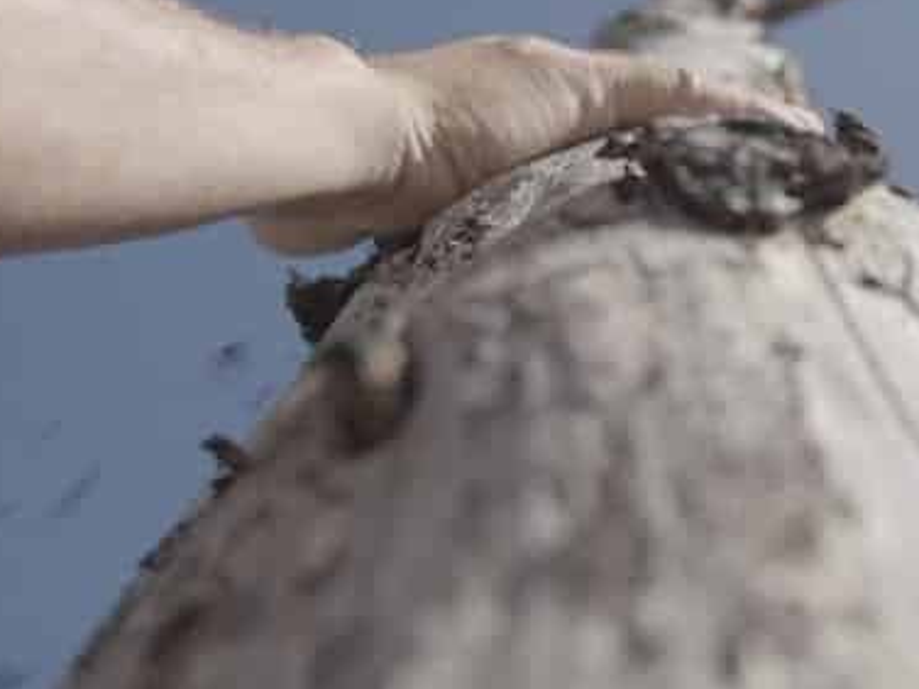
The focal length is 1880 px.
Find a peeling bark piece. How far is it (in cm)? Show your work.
Location: (749, 169)
Edge pixels: (602, 155), (886, 174)
Apparent size = √((886 − 602)² + (174 − 155)²) = 285 px
Physical size ≈ 6.9 cm
Distance from the camera = focal length × physical size ÷ apparent size = 1880 × 6.9 ÷ 285 = 45.5 cm
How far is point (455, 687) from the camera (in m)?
0.316
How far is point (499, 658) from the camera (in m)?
0.321
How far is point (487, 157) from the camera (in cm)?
67.0
